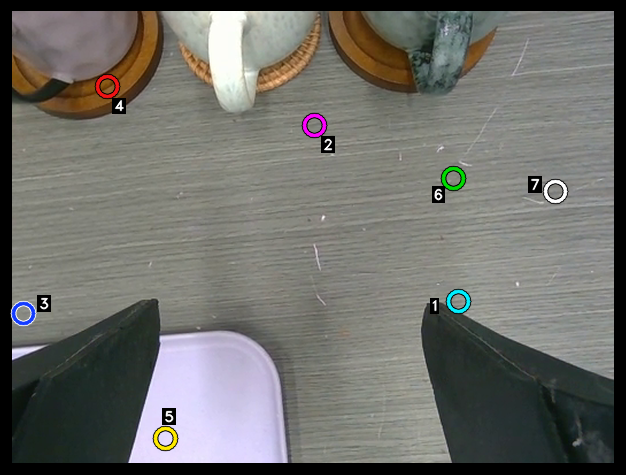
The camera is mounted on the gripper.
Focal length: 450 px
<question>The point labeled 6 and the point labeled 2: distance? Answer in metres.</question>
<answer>0.095 metres</answer>
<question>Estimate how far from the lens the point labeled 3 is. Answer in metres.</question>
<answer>0.278 metres</answer>
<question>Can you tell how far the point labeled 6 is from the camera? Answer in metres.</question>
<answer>0.288 metres</answer>
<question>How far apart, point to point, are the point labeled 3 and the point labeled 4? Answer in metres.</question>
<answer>0.156 metres</answer>
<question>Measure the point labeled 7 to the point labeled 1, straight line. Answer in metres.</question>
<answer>0.092 metres</answer>
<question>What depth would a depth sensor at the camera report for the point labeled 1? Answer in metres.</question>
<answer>0.275 metres</answer>
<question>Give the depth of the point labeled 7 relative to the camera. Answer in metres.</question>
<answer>0.286 metres</answer>
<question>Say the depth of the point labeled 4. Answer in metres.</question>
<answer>0.292 metres</answer>
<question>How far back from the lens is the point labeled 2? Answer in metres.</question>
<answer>0.297 metres</answer>
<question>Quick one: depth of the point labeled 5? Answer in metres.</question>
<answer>0.260 metres</answer>
